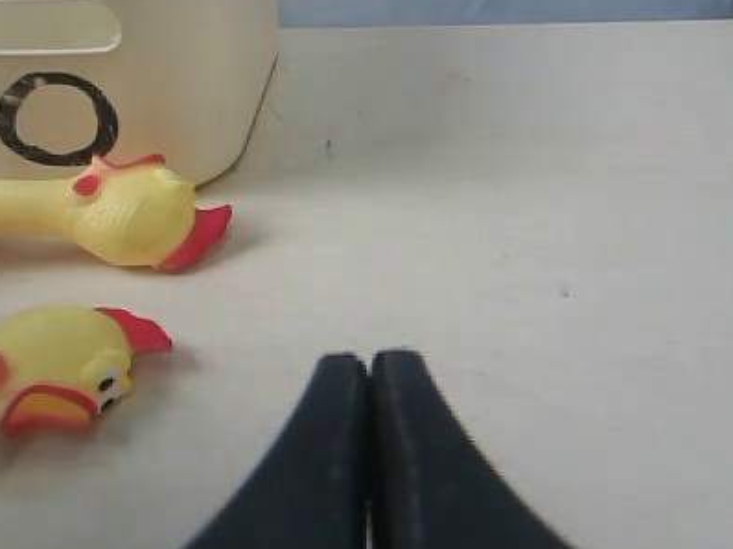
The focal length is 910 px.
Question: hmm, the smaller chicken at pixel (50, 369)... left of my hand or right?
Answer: left

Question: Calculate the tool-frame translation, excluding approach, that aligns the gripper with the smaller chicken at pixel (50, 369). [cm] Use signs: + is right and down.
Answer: (-11.6, 11.5)

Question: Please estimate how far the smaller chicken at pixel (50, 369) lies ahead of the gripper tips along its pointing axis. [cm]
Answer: 19.4

